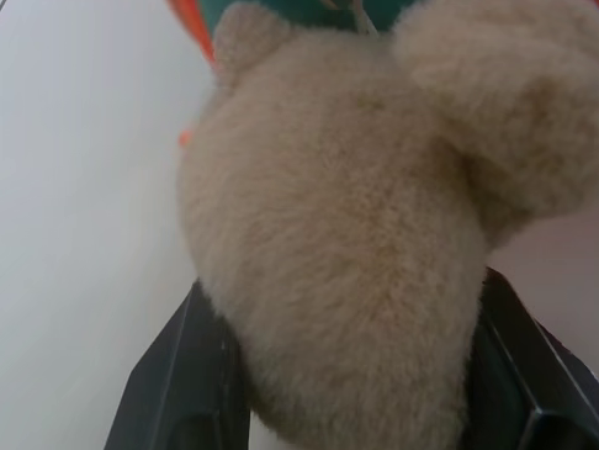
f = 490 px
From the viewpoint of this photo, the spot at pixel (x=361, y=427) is 62 mm away.
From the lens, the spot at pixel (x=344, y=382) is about 61 mm away.
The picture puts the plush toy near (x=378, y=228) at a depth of 62 mm.
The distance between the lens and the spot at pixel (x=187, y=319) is 68 mm.
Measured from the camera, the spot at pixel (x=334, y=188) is 64 mm away.
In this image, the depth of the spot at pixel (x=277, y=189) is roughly 65 mm.
